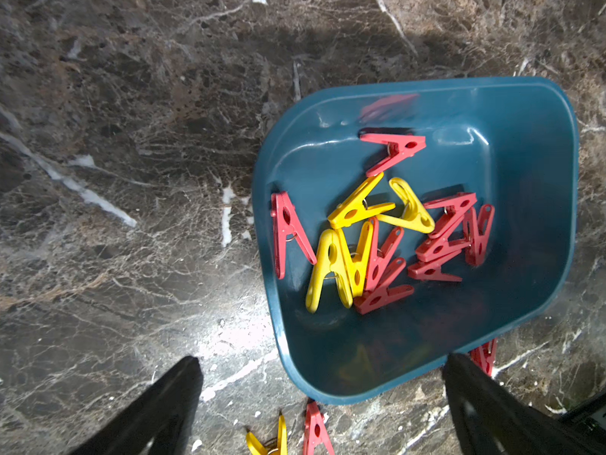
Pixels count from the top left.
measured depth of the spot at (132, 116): 15.7 cm
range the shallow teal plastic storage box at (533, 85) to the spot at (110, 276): 29.8 cm
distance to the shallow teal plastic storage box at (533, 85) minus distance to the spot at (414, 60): -4.4 cm
